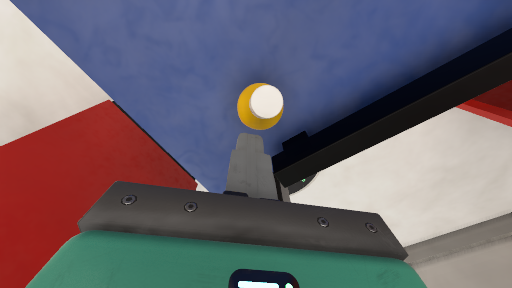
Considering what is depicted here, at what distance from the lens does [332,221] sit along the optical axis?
0.249 ft

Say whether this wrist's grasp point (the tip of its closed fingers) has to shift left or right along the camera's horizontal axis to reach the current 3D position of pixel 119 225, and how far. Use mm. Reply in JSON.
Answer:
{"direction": "left", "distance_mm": 35}

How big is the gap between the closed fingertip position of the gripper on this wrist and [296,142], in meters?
0.119

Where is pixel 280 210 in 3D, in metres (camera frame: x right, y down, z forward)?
(0.010, 0.026, 0.075)

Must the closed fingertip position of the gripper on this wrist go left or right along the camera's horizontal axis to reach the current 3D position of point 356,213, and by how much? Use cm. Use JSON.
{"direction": "right", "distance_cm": 4.9}

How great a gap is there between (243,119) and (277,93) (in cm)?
5.0

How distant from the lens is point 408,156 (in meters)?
1.379

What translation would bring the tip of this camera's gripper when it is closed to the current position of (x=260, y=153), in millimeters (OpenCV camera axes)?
(9, 7, -31)

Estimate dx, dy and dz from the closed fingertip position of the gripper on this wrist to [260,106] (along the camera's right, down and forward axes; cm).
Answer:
(0.9, -2.7, -2.8)

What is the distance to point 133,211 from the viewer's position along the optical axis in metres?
0.062

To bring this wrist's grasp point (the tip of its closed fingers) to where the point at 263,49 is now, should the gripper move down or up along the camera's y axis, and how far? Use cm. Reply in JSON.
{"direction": "up", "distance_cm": 11.1}

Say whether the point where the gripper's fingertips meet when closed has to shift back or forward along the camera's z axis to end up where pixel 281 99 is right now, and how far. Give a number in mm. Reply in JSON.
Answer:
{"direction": "back", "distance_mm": 27}

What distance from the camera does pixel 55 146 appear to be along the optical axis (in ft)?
2.297

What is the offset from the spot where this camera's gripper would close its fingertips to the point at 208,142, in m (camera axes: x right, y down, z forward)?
(-0.065, -0.002, 0.122)

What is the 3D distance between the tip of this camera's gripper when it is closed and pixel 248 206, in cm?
9.4

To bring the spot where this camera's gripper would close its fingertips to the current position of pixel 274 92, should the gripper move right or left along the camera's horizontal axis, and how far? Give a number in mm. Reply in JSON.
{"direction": "right", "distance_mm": 19}

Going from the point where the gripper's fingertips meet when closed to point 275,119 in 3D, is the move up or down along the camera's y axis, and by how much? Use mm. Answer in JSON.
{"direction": "up", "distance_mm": 22}

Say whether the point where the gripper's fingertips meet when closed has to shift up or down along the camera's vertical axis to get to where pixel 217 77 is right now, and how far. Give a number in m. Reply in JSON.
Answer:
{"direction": "up", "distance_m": 0.084}
